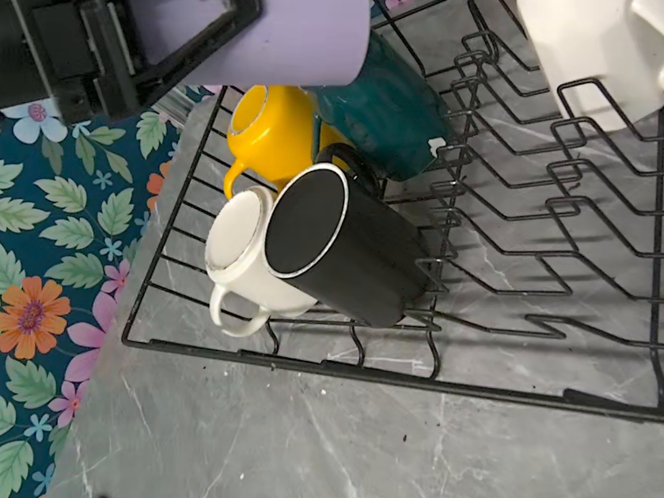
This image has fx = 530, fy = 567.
Input: Which has the larger depth value, the lilac handleless tumbler at column 298, row 7 or the teal mug at column 392, row 113?
Options: the teal mug | the lilac handleless tumbler
Output: the teal mug
Input: Point column 577, row 71 or point column 82, row 166: which one is farther away from the camera?
Options: point column 577, row 71 | point column 82, row 166
Output: point column 82, row 166
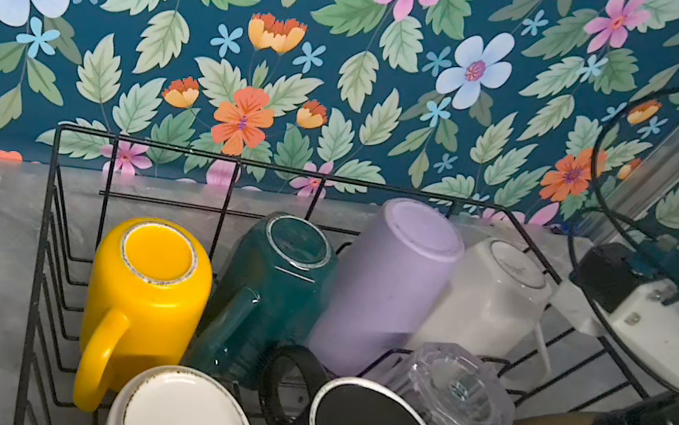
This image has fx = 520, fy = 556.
Input: Which has the larger depth value, the white mug at column 486, row 306 or point column 403, row 79?
Options: the white mug at column 486, row 306 | point column 403, row 79
Output: point column 403, row 79
Input: Point column 402, row 134 or point column 46, row 88: which one is farther away from the camera?
Options: point column 402, row 134 | point column 46, row 88
Output: point column 402, row 134
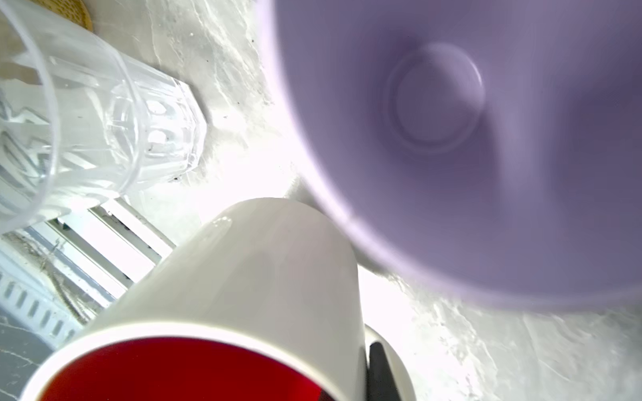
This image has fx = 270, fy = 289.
Input: Which has the larger depth value, point column 428, row 148 or point column 73, row 179?
Options: point column 428, row 148 | point column 73, row 179
Output: point column 428, row 148
Input: Point column 222, row 144 or point column 43, row 398: which one is farther away from the camera?
Options: point column 43, row 398 | point column 222, row 144
Output: point column 222, row 144
